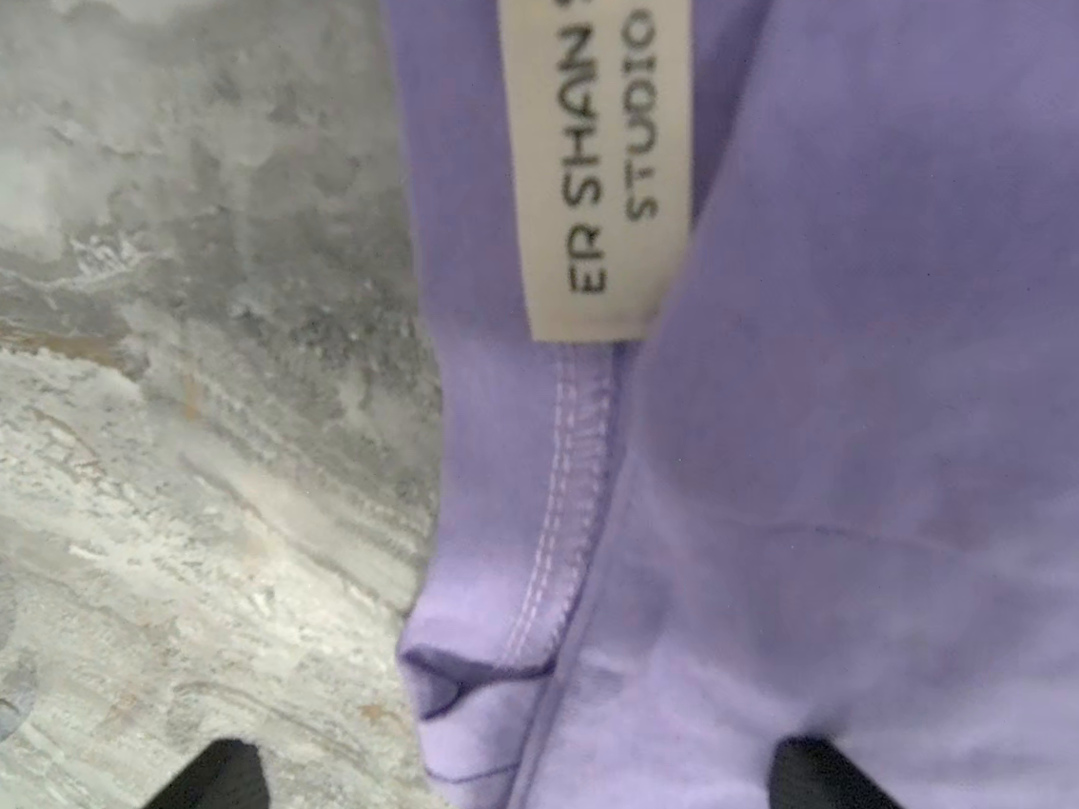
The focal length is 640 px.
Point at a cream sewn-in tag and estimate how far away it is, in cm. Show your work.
Position in the image: (591, 106)
Edge pixels: (508, 111), (691, 111)
Apparent span = 691 - 508 = 183 px
Real span ≈ 1.8 cm
Distance from the camera = focal length · real span / apparent span = 640 · 1.8 / 183 = 6.3 cm
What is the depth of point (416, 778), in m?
0.135
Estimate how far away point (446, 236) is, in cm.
7.5
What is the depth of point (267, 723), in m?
0.143
